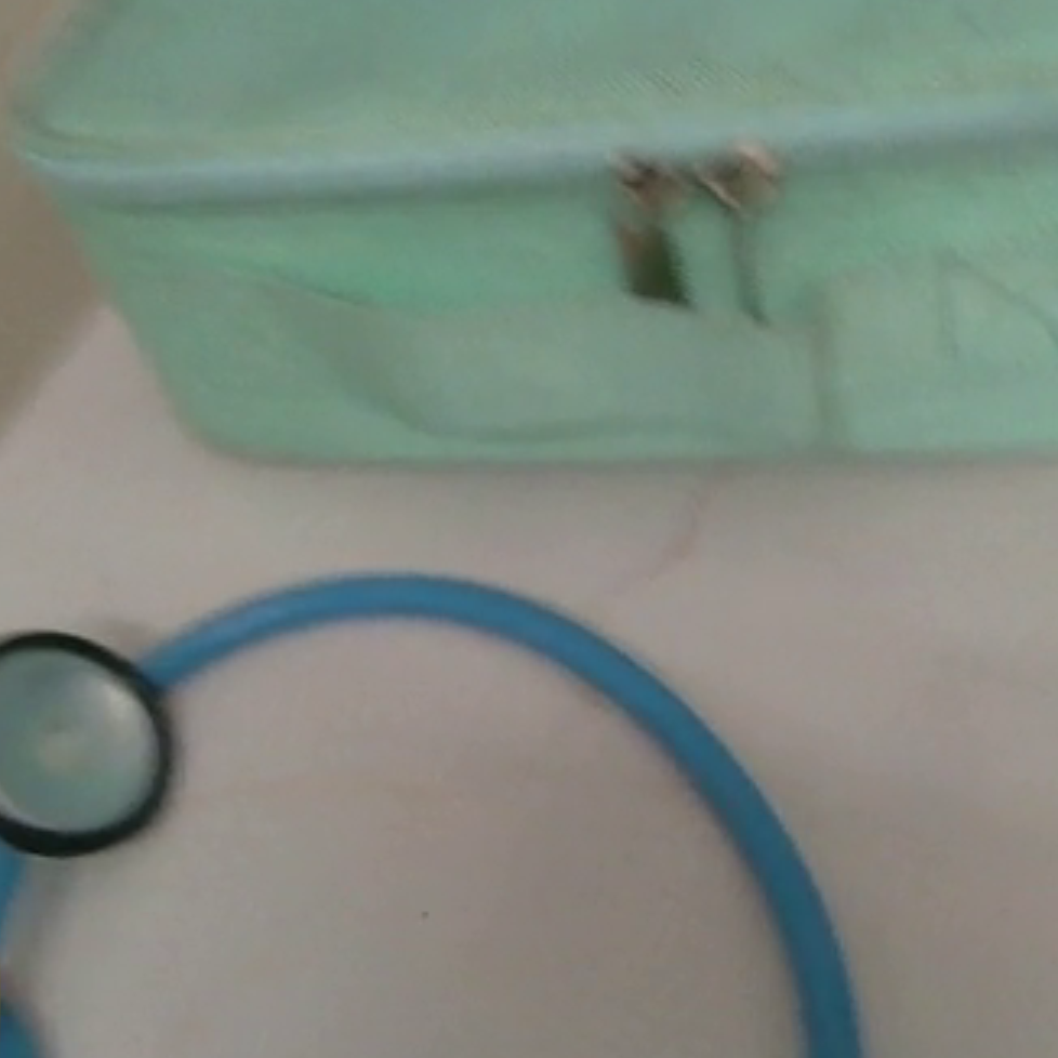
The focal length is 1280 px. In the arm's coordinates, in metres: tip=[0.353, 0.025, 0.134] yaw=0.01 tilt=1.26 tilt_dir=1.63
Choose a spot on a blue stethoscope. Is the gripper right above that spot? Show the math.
Blue stethoscope: at (702, 757)
Where the gripper would land: below the picture
Error right in the picture ≈ -0.004 m
Error up in the picture ≈ 0.083 m
Picture right, in the arm's axes = (cos(yaw), sin(yaw)) = (cos(0.01), sin(0.01)) = (1.000, 0.010)
Picture up, in the arm's axes = (-sin(yaw), cos(yaw)) = (-0.010, 1.000)
Move = error right · picture right + error up · picture up = -0.004 · (1.000, 0.010) + 0.083 · (-0.010, 1.000) = (-0.005, 0.083) m
Goal = tip + move = (0.353, 0.025) + (-0.005, 0.083) = (0.348, 0.108) m
Distance to move = √((-0.005)² + 0.083²) = 0.083 m
Lined up (within 0.02 m)? 0.083 ≥ 0.02, so no
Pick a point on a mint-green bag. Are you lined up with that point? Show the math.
Mint-green bag: at (660, 115)
Where the gripper would land: below the picture
Error right in the picture ≈ 0.005 m
Error up in the picture ≈ 0.153 m
Picture right, in the arm's axes = (cos(yaw), sin(yaw)) = (cos(0.01), sin(0.01)) = (1.000, 0.010)
Picture up, in the arm's axes = (-sin(yaw), cos(yaw)) = (-0.010, 1.000)
Move = error right · picture right + error up · picture up = 0.005 · (1.000, 0.010) + 0.153 · (-0.010, 1.000) = (0.003, 0.153) m
Goal = tip + move = (0.353, 0.025) + (0.003, 0.153) = (0.356, 0.178) m
Distance to move = √(0.003² + 0.153²) = 0.153 m
Lined up (within 0.02 m)? 0.153 ≥ 0.02, so no
